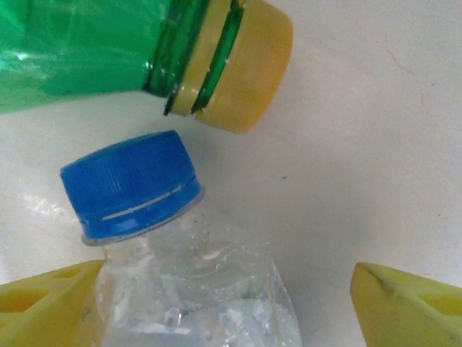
Gripper-to-green bottle alignment offset, please. [inches] Return JSON. Positive means right and down.
Answer: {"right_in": -0.2, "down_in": -2.7}
Teleop question: on the wrist feed, do I drive up or down to aim at the yellow cap located at (242, 95)? Return JSON.
Answer: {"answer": "up"}
